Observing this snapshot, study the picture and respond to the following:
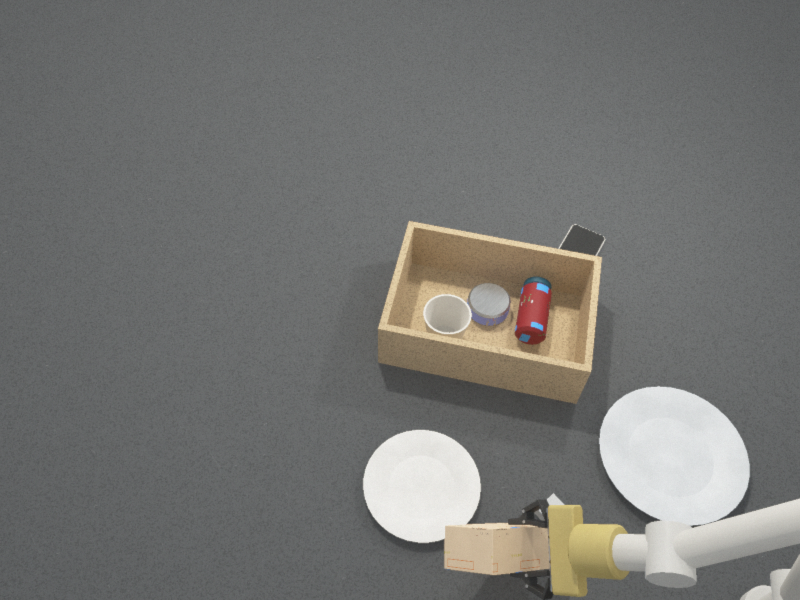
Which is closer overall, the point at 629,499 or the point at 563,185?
the point at 629,499

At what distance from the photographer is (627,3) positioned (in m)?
2.153

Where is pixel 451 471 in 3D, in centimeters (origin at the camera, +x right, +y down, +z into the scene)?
(9.0, 30.0, 134.3)

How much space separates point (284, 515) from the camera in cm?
129.6

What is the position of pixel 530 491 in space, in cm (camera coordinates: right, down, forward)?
(22.6, 33.2, 133.2)

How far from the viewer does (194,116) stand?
184.7 cm

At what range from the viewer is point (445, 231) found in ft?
4.939

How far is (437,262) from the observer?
1.584 m

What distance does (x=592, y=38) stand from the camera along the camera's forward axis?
2059mm

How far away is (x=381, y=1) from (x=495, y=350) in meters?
1.221

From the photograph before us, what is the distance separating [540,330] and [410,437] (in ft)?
1.056

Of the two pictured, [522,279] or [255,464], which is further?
[522,279]

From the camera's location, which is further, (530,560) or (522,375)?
(522,375)

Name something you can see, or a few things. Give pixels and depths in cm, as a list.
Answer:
- cup [447, 316]: 149.4 cm
- can [489, 304]: 150.8 cm

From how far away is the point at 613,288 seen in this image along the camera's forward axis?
5.202 ft

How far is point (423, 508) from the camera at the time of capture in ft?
4.282

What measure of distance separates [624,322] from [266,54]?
113.8 centimetres

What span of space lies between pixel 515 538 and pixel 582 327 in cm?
47.9
